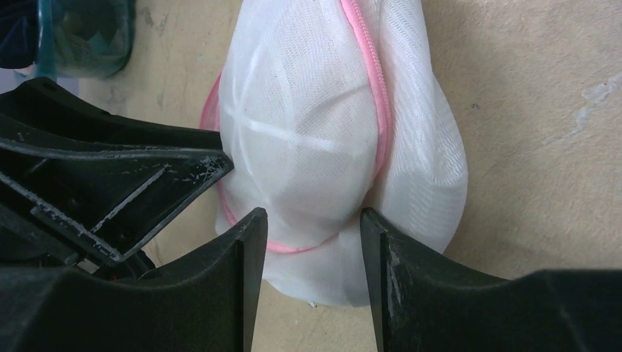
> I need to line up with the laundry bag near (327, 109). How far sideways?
Right by 0.6 centimeters.
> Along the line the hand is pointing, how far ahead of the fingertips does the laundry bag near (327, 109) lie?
1.4 centimeters.
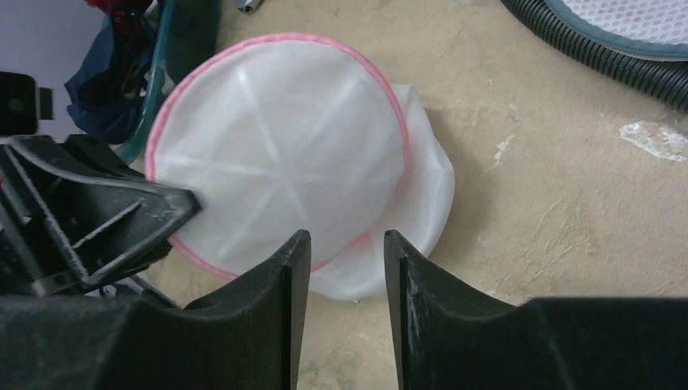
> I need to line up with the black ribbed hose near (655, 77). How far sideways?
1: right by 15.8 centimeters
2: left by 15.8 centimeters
1
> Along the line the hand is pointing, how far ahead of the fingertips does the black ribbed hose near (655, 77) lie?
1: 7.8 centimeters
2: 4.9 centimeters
1
